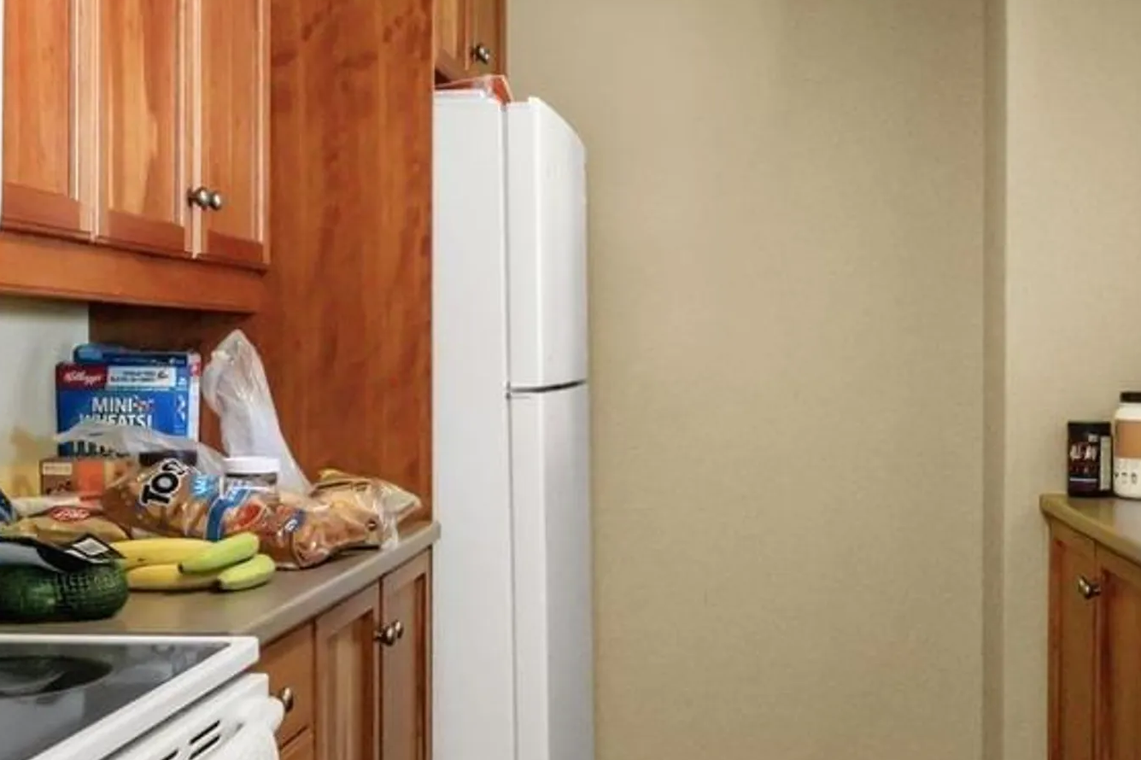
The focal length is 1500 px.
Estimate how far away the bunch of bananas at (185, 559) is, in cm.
210.2
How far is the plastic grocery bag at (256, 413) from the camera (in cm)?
269.5
